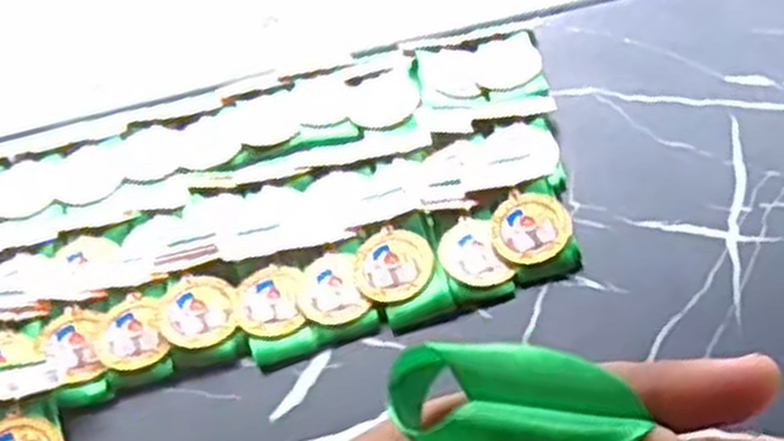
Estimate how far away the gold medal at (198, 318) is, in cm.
45.0
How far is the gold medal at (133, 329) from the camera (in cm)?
44.9
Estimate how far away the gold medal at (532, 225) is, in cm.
45.9
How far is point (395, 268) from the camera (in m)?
0.452
